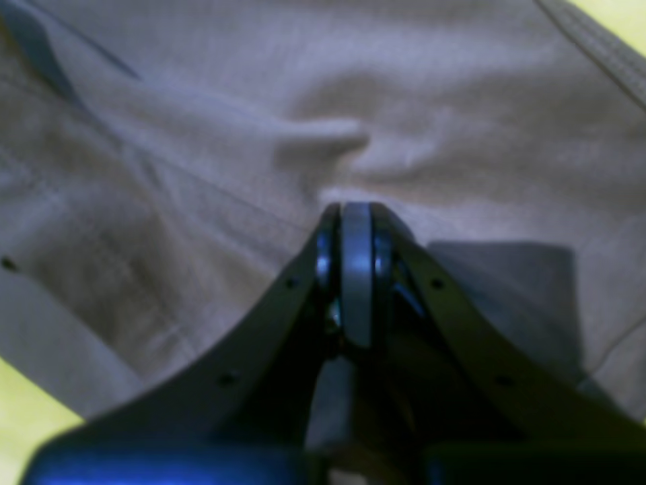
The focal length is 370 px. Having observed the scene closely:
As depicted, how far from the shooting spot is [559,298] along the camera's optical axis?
0.335ft

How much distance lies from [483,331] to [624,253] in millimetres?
64

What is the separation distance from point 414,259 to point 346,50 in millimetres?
67

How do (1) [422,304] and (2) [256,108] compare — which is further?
(2) [256,108]

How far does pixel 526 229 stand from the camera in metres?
0.103

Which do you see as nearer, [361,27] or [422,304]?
[422,304]

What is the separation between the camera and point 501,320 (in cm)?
10.6

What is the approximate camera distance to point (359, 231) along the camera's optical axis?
9.3 centimetres

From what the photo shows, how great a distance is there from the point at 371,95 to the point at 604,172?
69mm

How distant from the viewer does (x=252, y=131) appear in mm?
119

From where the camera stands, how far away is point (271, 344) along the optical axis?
66mm

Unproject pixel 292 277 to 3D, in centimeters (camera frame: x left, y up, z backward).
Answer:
(0.7, -0.8, -8.7)

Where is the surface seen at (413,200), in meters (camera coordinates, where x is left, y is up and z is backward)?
(-0.028, 0.013, -0.110)

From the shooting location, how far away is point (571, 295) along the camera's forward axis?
10.1 cm

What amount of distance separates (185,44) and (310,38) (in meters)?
0.043

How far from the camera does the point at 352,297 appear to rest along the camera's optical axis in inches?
3.54

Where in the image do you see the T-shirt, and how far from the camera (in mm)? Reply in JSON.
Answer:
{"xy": [361, 122], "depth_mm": 110}
